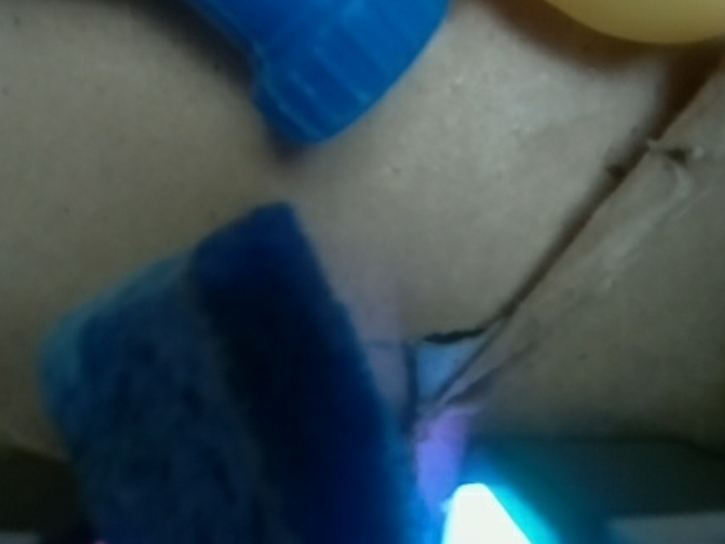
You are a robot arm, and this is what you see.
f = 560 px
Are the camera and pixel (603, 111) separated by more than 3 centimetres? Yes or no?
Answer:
Yes.
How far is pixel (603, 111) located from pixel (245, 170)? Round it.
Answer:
4 centimetres.
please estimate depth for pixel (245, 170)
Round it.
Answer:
6 centimetres.
